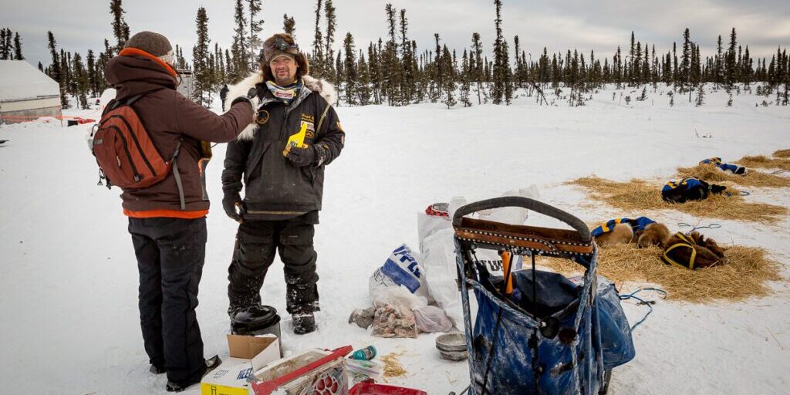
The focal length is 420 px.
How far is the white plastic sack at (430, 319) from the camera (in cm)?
311.9
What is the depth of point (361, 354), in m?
2.605
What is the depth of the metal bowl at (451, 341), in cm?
269.3
